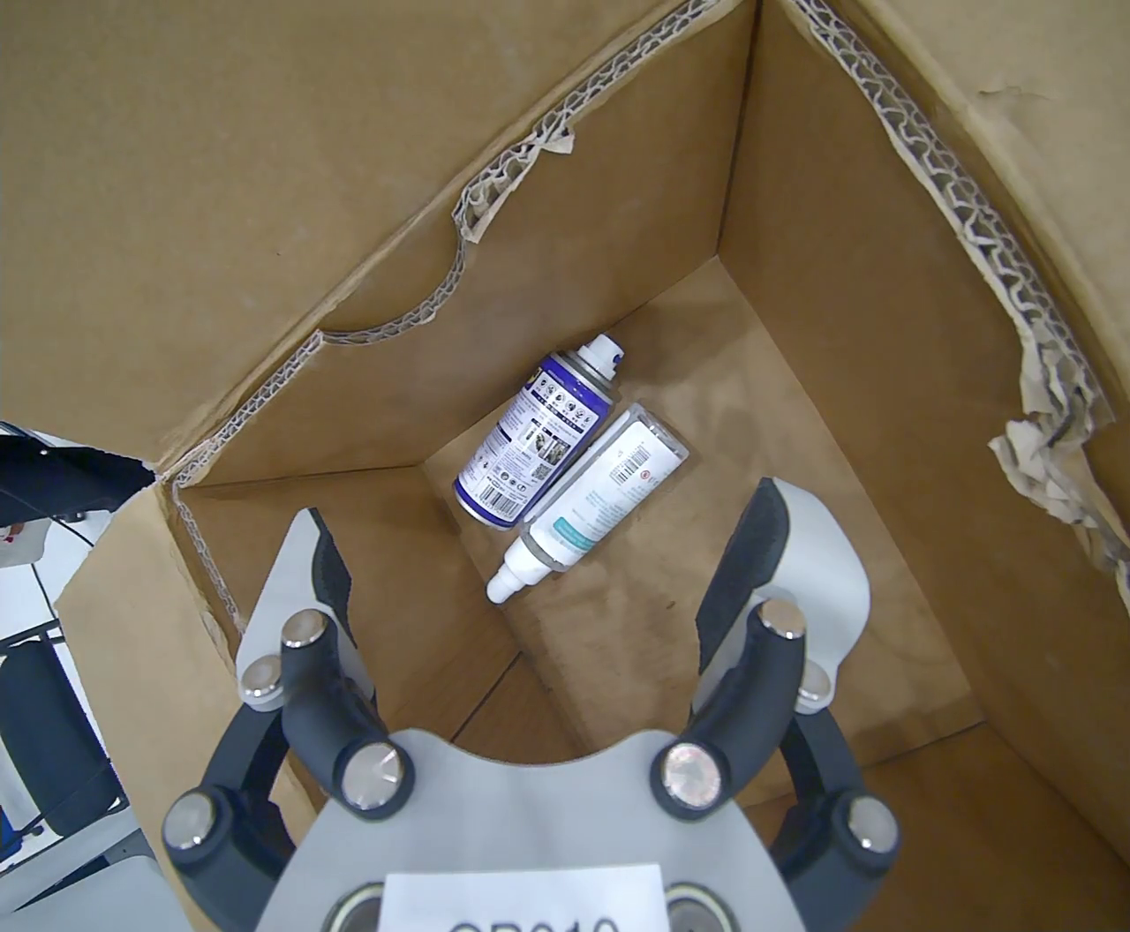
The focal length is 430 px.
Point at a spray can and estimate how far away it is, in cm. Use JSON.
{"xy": [567, 399], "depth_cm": 21.3}
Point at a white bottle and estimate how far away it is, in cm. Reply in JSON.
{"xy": [637, 451], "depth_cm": 20.8}
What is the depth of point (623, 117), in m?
0.11
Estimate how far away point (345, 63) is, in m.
0.08
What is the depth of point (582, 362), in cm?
21.8
